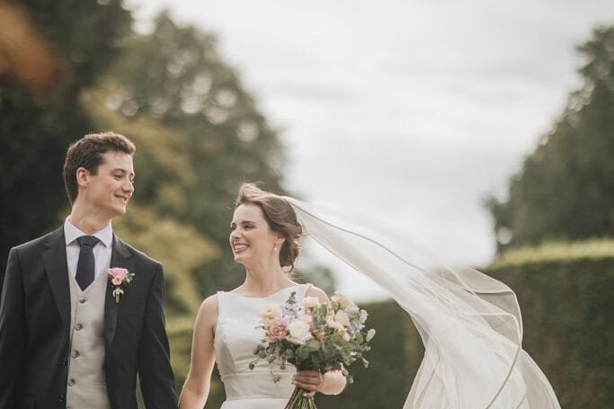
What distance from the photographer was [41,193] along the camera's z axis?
18.6 meters

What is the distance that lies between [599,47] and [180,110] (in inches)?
522

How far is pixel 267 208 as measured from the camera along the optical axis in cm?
574

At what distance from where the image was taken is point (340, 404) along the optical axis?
15742 millimetres

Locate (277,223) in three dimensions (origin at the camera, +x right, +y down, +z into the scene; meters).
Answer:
(-0.17, 0.11, 5.74)

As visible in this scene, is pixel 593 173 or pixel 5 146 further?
pixel 593 173

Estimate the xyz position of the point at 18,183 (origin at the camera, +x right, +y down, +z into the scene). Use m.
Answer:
(-5.39, -0.39, 18.16)

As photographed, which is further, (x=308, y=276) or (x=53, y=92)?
(x=308, y=276)

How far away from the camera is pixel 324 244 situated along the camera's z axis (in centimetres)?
588

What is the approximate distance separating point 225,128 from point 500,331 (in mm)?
27257

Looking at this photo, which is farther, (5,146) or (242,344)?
(5,146)

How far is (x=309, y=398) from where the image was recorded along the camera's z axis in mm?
5178

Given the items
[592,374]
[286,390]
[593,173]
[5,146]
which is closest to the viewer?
[286,390]

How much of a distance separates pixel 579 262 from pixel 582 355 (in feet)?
4.37

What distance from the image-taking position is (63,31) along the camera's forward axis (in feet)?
60.5

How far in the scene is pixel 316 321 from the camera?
199 inches

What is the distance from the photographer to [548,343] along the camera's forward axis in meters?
14.0

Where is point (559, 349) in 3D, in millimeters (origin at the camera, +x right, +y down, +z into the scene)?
(3540, 2032, 13861)

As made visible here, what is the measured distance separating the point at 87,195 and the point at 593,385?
34.0 feet

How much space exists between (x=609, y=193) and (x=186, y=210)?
12353 millimetres

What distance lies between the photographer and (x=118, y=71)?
30404 mm

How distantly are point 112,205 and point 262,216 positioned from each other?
4.10ft

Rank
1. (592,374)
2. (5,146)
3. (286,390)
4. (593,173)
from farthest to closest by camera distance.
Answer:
(593,173)
(5,146)
(592,374)
(286,390)
